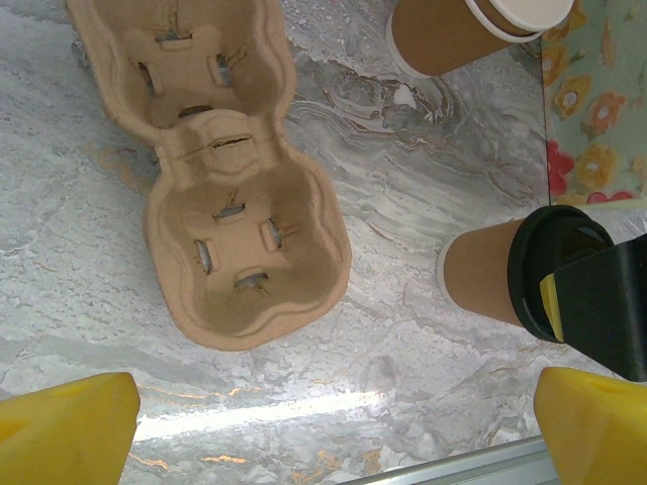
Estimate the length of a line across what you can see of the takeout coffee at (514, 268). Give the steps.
Physical span: about 8.1 cm
Endpoints: (487, 315), (550, 207)
Apparent span = sqrt((550 - 487)^2 + (315 - 207)^2) = 125 px
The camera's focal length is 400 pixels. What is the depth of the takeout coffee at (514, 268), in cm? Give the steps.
Depth = focal length * physical span / apparent span = 400 * 8.1 / 125 = 25.9 cm
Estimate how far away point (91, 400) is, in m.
0.078
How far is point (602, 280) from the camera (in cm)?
17.4
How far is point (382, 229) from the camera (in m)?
0.304
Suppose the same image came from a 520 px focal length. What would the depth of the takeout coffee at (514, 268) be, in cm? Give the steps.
Depth = focal length * physical span / apparent span = 520 * 8.1 / 125 = 33.7 cm
